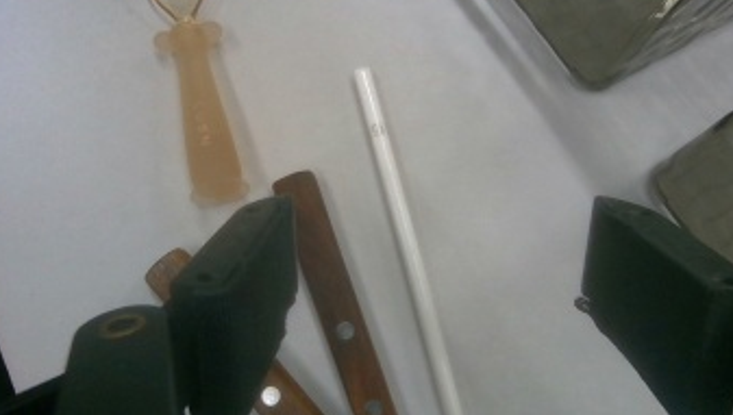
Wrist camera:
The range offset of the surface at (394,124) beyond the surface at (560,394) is 1.2 in.
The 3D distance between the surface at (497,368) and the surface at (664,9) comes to 5.4 in.
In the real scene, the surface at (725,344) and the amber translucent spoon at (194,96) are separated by 7.1 in, point to point.
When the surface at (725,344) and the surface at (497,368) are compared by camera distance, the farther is the surface at (497,368).
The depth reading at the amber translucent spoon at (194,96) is 7.3 in.
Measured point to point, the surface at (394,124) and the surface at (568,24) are 3.3 in apart.
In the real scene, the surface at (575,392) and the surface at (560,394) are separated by 0.2 in, point to point.
